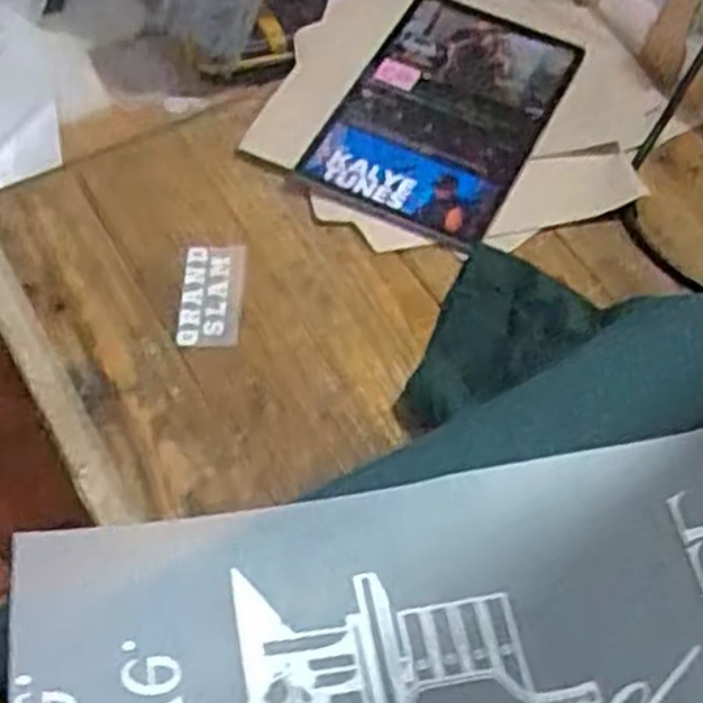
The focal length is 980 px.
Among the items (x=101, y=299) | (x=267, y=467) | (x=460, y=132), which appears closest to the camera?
(x=267, y=467)

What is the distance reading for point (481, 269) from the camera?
0.738 m

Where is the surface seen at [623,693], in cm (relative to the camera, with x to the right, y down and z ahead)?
(13.1, 16.5, 46.2)

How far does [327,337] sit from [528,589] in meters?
0.295

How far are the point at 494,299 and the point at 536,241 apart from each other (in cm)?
8.7

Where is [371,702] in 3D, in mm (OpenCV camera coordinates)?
(10, 164, 453)

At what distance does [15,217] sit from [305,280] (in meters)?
0.256

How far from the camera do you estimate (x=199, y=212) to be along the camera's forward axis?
805 millimetres

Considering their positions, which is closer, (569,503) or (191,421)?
(569,503)

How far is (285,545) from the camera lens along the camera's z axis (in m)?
0.501

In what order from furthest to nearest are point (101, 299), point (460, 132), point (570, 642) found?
point (460, 132) → point (101, 299) → point (570, 642)

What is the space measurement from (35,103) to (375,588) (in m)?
0.654

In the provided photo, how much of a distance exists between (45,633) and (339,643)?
0.136 meters

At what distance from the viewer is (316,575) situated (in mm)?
492

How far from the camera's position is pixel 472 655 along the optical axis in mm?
473

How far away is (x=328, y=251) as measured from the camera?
77.8cm

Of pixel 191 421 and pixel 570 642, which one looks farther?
pixel 191 421

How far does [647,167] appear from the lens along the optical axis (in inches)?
32.39

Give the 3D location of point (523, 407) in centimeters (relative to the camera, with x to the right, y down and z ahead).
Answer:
(9.6, 3.1, 54.2)

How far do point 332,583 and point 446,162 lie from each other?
0.427m

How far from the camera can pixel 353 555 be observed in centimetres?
49.9

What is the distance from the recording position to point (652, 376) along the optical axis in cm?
55.2

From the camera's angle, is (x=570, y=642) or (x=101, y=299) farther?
(x=101, y=299)
